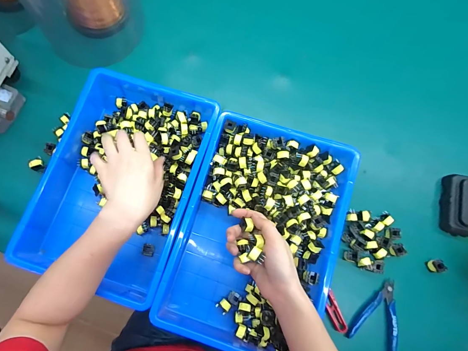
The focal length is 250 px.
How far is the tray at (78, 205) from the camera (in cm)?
45.9
